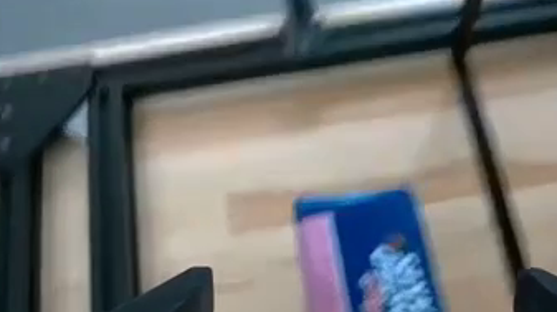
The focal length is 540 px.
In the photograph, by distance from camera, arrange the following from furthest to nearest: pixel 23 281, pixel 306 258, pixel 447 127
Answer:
pixel 447 127
pixel 23 281
pixel 306 258

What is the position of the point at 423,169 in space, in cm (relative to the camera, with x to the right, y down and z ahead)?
(8.3, 0.8, 29.9)

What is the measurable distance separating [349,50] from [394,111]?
1.80 inches

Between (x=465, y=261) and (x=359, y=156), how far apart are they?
0.083 m

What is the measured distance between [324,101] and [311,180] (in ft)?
0.168

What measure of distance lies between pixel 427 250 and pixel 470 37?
0.203 metres

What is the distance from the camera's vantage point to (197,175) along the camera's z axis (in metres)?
0.313

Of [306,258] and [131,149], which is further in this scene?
[131,149]

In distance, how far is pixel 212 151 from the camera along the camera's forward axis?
12.53 inches

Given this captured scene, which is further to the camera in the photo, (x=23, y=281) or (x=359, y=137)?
(x=359, y=137)

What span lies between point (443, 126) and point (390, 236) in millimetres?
164

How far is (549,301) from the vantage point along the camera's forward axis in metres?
0.087

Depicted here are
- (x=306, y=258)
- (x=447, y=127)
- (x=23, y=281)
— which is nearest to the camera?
(x=306, y=258)

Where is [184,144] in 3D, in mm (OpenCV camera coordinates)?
(-54, -6, 322)

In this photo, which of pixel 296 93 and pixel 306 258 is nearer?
pixel 306 258

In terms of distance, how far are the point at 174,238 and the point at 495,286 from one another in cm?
17.4

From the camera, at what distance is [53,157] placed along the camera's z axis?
319mm

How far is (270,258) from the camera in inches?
11.32

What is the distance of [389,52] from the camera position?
0.329m

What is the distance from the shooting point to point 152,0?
4.824ft

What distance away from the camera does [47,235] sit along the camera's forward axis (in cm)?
30.2

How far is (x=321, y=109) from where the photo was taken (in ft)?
1.055

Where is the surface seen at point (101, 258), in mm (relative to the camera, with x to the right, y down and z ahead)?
(-90, 53, 278)
